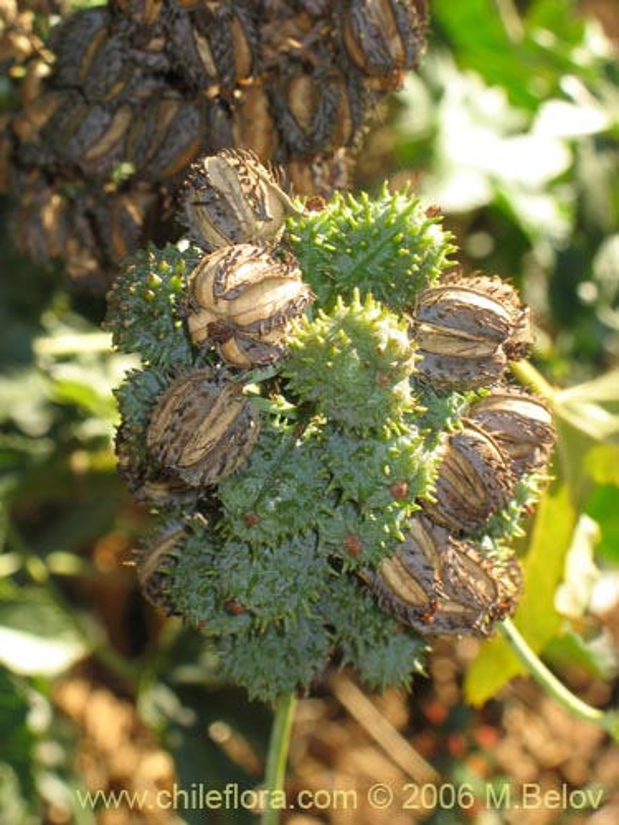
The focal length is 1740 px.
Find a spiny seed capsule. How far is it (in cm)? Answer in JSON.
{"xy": [444, 583], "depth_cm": 28.4}
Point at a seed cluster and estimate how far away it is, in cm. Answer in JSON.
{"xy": [326, 428], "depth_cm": 27.3}
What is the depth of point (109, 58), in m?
0.334
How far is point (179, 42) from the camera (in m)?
0.322
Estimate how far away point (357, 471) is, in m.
0.266
